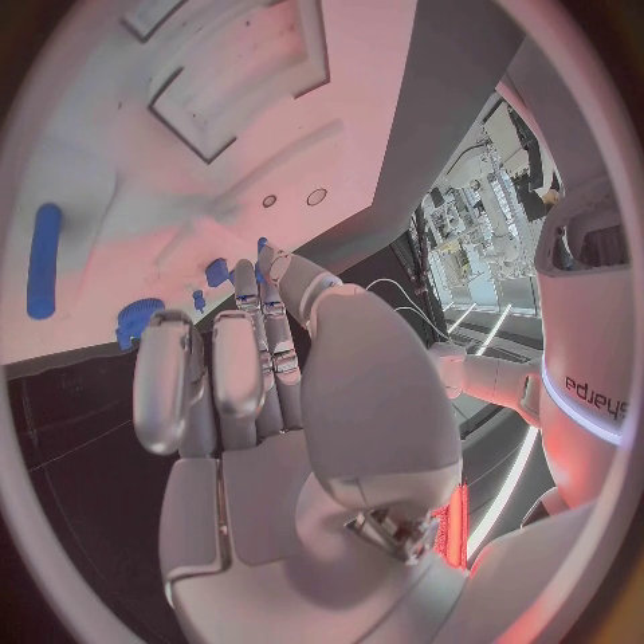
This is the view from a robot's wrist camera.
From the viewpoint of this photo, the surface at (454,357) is thirty-eight centimetres away.
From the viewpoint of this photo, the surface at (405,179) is twenty-two centimetres away.
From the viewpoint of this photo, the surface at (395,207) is thirty-one centimetres away.
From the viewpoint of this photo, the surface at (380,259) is sixty-seven centimetres away.
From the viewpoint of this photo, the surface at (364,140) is twelve centimetres away.
